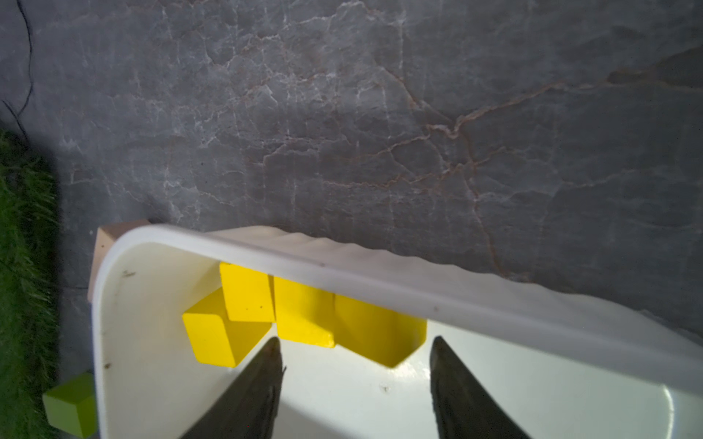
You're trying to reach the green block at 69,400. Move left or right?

left

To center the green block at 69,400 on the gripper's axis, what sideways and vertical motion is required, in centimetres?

left by 24.7 centimetres, down by 14.3 centimetres

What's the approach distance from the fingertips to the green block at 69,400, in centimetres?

6.0 centimetres

